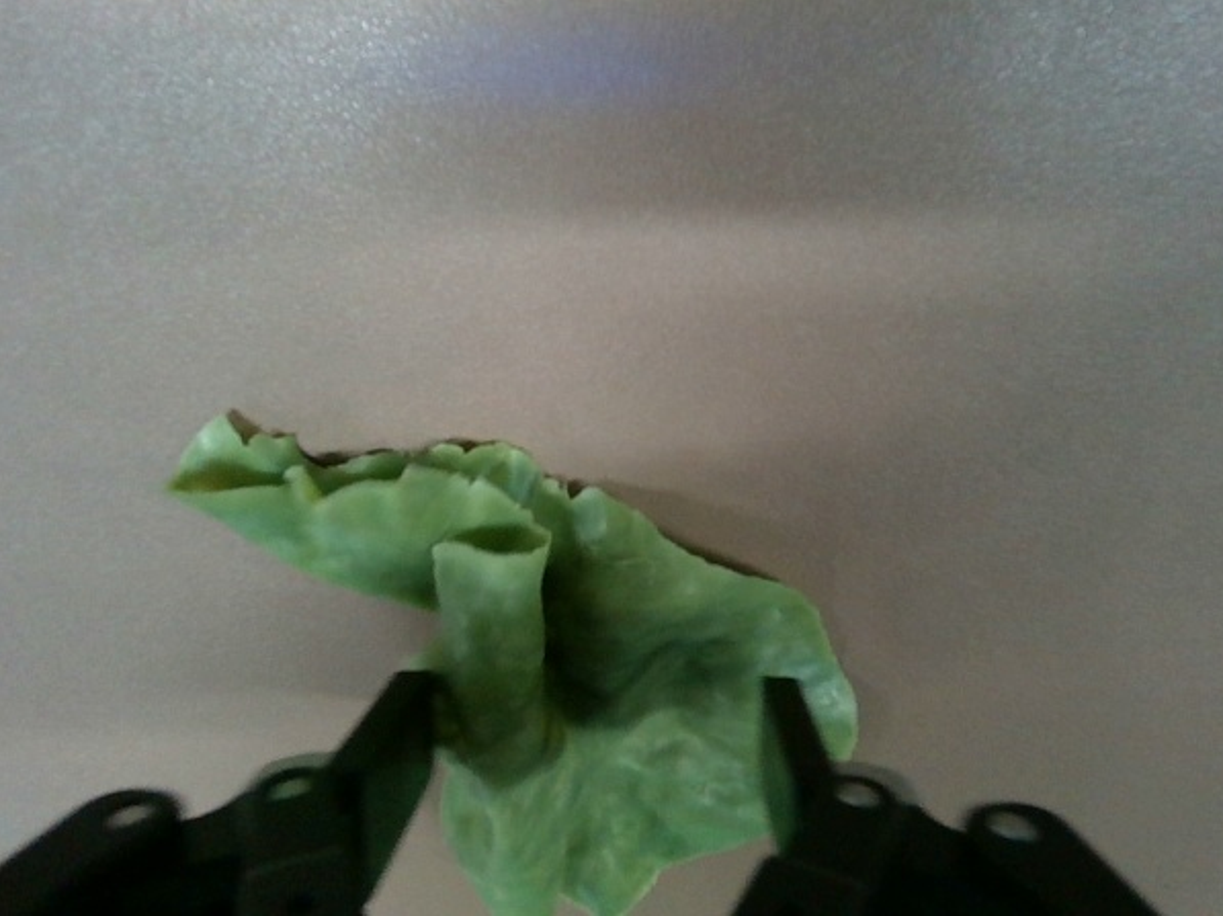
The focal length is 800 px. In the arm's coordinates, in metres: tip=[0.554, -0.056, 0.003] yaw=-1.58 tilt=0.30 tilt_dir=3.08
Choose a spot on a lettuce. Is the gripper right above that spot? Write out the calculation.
Lettuce: at (601, 654)
Going straight down, the gripper lands at: (595, 733)
Error right in the picture ~ 0.002 m
Error up in the picture ~ 0.024 m
Picture right, in the arm's axes = (cos(yaw), sin(yaw)) = (cos(-1.58), sin(-1.58)) = (-0.009, -1.000)
Picture up, in the arm's axes = (-sin(yaw), cos(yaw)) = (1.000, -0.009)
Move = error right * picture right + error up * picture up = 0.002 * (-0.009, -1.000) + 0.024 * (1.000, -0.009) = (0.024, -0.002) m
Goal = tip + move = (0.554, -0.056) + (0.024, -0.002) = (0.578, -0.058) m
Length of the move = sqrt(0.024**2 + (-0.002)**2) = 0.024 m
Lined up (within 0.02 m)? 0.024 >= 0.02, so no
